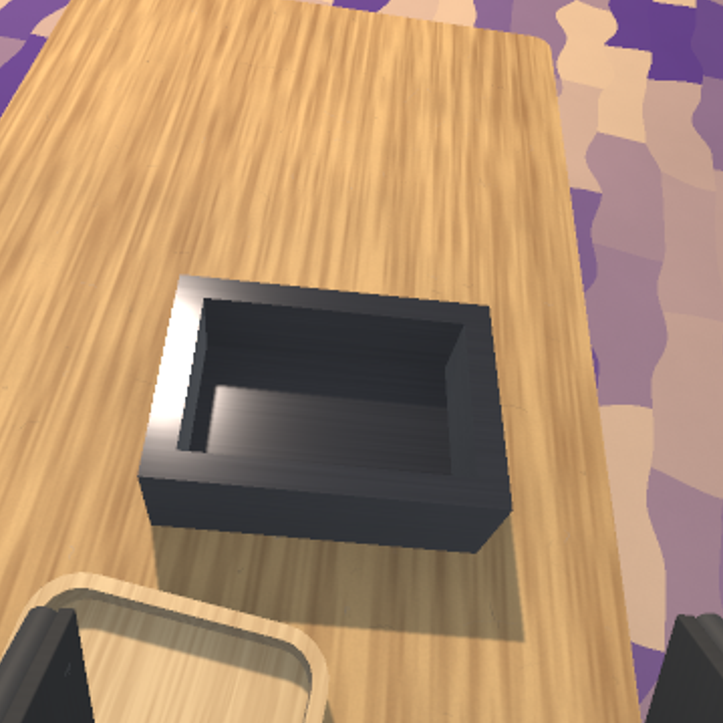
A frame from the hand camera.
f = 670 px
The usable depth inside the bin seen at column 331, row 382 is 1.9 centimeters.
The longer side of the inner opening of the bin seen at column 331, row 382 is 6.6 centimeters.
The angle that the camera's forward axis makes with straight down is 38 degrees.
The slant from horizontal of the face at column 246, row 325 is 90 degrees.
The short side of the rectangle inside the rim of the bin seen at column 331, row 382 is 4.4 centimeters.
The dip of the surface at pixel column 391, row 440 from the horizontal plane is 0 degrees.
